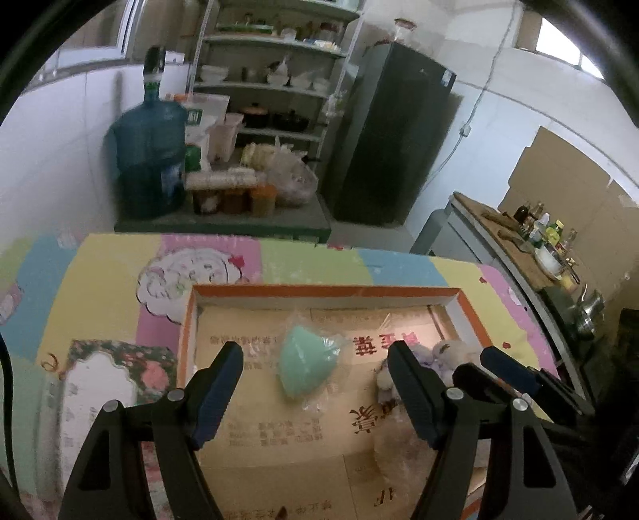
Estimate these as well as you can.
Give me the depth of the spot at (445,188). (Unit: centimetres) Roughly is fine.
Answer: about 162 cm
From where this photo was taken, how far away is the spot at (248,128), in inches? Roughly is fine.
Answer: about 55 in
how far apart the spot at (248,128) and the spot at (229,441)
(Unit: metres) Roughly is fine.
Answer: about 1.75 m
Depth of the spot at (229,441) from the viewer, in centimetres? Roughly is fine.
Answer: about 13 cm
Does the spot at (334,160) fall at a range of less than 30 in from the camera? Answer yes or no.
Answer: no
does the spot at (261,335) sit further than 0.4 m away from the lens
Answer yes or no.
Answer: no
